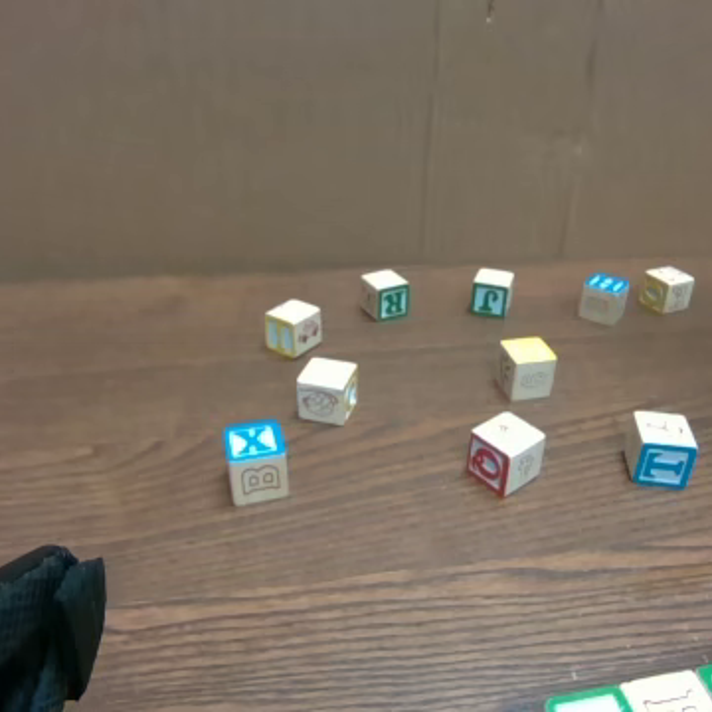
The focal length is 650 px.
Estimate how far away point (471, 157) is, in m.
0.595
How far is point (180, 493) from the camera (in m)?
0.348
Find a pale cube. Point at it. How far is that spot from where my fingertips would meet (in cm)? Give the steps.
Where the fingertips would meet: pixel (387, 585), depth ~ 9.5 cm
Pale cube: pixel (327, 378), depth ~ 39.3 cm
Forward = object depth - fingertip depth = 39.3 - 9.5 = 29.8 cm
Right of the fingertips ~ -4.0 cm
Down from the fingertips ~ -2.1 cm
Straight-line distance = sqrt(forward**2 + right**2 + down**2) = sqrt(29.8**2 + (-4.0)**2 + (-2.1)**2) = 30.1 cm
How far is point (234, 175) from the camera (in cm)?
57.4
